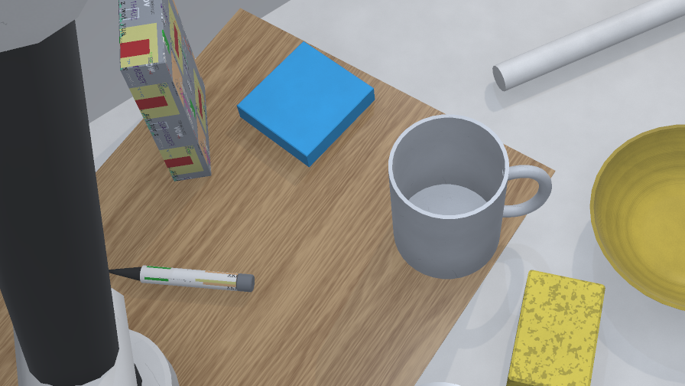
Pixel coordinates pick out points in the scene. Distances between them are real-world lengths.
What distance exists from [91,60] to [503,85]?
144.3cm

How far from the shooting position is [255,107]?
2.849ft

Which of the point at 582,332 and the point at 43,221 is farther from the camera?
the point at 582,332

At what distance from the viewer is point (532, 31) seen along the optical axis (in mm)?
908

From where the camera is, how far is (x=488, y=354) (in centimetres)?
76.6

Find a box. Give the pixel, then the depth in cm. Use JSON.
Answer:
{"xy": [165, 84], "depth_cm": 73.6}

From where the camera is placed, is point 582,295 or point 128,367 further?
point 582,295

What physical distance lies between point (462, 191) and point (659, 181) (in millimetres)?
165

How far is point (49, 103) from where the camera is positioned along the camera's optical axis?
0.388 metres

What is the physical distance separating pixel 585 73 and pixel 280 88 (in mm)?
276

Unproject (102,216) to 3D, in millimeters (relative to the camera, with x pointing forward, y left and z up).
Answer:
(852, 210, -20)

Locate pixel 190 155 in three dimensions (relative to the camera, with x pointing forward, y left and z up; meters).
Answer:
(0.827, 0.129, 0.032)

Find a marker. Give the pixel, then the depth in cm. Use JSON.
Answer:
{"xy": [189, 278], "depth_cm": 80.2}

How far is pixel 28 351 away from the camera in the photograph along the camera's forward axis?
1.977 ft

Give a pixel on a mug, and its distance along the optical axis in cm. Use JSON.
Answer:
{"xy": [453, 184], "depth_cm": 83.3}

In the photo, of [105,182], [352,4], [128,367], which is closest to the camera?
[128,367]

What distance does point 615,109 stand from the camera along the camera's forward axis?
862 millimetres

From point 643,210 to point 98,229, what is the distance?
1.578ft

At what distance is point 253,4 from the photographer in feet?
7.076

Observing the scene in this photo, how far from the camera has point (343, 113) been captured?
0.858 meters
